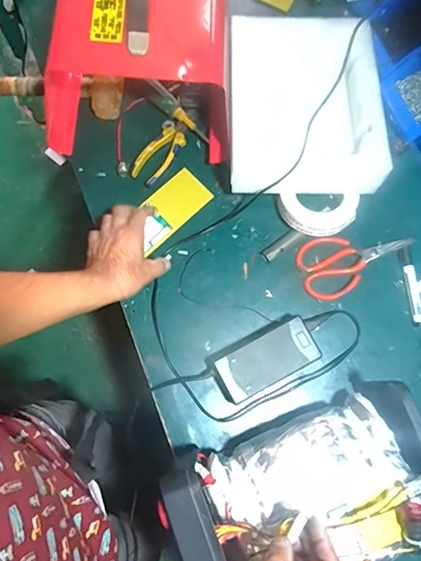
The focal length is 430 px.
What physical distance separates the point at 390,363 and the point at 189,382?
31.0cm

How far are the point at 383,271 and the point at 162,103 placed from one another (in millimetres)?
445

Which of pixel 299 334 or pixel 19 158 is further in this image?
pixel 19 158

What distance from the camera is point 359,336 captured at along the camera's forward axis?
2.184 feet

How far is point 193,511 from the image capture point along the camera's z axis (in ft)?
1.55

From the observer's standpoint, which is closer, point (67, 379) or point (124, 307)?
point (124, 307)

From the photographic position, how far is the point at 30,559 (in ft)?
0.82

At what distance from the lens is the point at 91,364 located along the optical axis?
135.5 centimetres

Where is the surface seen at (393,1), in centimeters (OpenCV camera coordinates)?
(29.9, -45.6, 70.0)

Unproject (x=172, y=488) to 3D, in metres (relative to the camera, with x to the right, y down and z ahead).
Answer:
(-0.043, 0.236, 0.485)

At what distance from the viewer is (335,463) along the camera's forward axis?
530 mm

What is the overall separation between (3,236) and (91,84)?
2.845 feet

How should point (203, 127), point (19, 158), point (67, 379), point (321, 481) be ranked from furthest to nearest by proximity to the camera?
point (19, 158) → point (67, 379) → point (203, 127) → point (321, 481)

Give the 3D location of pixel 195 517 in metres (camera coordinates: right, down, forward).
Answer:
(-0.017, 0.261, 0.472)

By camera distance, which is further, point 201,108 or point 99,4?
point 201,108

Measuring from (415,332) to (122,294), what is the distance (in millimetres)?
452

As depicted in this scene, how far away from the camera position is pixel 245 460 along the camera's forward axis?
548 mm

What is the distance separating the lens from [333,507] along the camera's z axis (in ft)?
1.67

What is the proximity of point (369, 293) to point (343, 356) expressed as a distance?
108mm

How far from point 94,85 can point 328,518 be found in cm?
71.2

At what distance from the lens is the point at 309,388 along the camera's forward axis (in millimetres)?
654

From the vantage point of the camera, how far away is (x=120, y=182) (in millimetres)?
708

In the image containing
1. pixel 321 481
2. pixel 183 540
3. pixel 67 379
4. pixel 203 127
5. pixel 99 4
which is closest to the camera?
pixel 183 540
